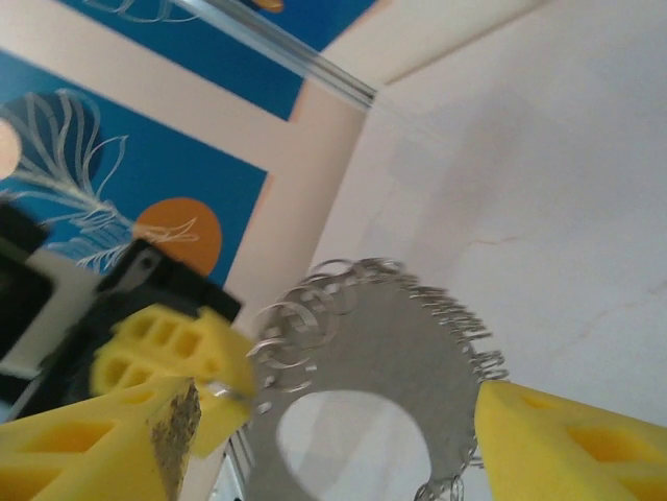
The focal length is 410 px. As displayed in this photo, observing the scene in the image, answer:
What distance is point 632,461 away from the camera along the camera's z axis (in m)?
0.061

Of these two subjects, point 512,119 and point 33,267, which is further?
point 512,119

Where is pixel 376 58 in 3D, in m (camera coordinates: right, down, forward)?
(0.083, -0.349, 0.744)

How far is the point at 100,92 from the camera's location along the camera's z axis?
693mm

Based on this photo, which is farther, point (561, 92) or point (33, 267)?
point (561, 92)

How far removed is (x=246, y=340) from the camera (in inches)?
6.51

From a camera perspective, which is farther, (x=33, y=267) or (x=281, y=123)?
(x=281, y=123)

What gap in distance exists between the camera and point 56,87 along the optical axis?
66.8cm

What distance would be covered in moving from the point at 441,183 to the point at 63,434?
50.1 cm

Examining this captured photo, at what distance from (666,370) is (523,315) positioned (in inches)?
4.30

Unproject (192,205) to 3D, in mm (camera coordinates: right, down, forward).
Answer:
(-261, -85, 767)

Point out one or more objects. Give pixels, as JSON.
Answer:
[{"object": "keyring", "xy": [417, 350]}]

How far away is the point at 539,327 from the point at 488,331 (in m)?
0.051

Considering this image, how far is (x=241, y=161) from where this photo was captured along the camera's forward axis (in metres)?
0.796

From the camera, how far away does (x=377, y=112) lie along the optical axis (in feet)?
2.576

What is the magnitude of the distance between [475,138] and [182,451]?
0.488 meters

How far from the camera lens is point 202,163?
0.769 meters

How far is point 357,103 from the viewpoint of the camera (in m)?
0.874
